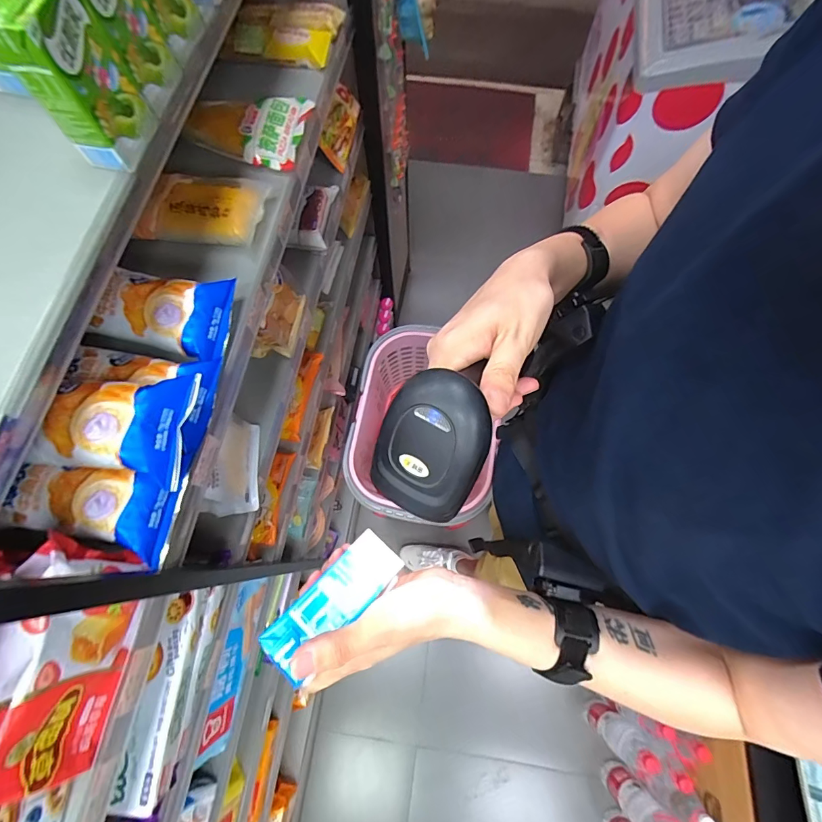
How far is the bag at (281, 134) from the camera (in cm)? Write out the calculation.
Edge pixels: (277, 97), (277, 171)
Physical size ≈ 10.7 cm
Size in the image = 171 − 97 = 74 px
Focal length ≈ 410 px
Distance from the camera = focal length × physical size ÷ size in the image = 410 × 10.7 ÷ 74 = 59.3 cm
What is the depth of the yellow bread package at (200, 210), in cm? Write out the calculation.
Edge pixels: (145, 207), (263, 215)
Physical size ≈ 15.2 cm
Size in the image = √((263 − 145)² + (215 − 207)²) = 118 px
Distance from the camera = focal length × physical size ÷ size in the image = 410 × 15.2 ÷ 118 = 52.8 cm
